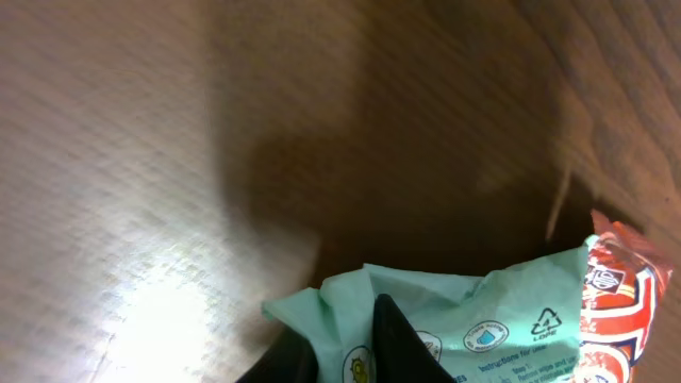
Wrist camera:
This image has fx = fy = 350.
the spot at 442,216 distance to camera = 12 centimetres
the spot at 442,216 → the mint-green packet near 467,318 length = 3 centimetres
the mint-green packet near 467,318 range from camera = 11 centimetres
depth to the spot at 513,359 = 11 centimetres
real distance the spot at 215,153 to the spot at 513,359 = 11 centimetres
the spot at 253,72 camera range = 10 centimetres
camera range to the spot at 215,153 = 10 centimetres
camera-nearest of the spot at 20,136 and the spot at 238,318 = the spot at 20,136
